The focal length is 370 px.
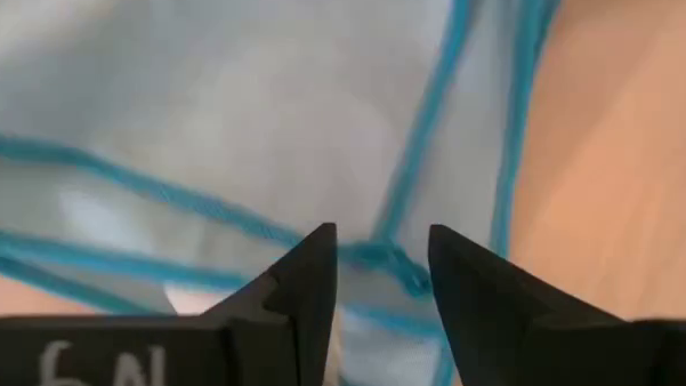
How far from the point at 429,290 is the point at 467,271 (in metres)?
0.039

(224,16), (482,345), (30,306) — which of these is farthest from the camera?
(224,16)

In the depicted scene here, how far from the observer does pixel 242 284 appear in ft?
0.394

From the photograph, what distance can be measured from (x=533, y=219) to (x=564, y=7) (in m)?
0.089

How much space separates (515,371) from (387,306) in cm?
5.6

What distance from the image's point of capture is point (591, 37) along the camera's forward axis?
14.4 cm

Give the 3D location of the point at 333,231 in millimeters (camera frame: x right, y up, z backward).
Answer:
(-3, -11, -105)

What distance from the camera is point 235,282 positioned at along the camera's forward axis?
0.120m

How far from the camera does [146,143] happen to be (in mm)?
128

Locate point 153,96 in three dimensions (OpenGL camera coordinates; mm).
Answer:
(-67, 34, -131)

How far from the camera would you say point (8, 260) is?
0.119 metres

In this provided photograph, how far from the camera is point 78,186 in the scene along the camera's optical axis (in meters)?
0.124

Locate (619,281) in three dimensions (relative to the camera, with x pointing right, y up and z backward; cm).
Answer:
(9.5, -3.0, -12.5)

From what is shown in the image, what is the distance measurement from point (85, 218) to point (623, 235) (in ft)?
0.603

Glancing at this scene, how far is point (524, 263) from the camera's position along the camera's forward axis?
0.411ft

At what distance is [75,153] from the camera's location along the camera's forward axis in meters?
0.126

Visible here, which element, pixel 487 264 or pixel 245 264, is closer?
pixel 487 264

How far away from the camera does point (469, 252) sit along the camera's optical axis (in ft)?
0.288

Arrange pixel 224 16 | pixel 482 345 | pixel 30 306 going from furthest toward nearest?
1. pixel 224 16
2. pixel 30 306
3. pixel 482 345

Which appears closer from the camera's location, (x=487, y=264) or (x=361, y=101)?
(x=487, y=264)

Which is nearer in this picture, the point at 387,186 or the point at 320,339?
the point at 320,339

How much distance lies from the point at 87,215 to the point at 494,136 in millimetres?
142

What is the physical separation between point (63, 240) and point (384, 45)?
5.06 inches
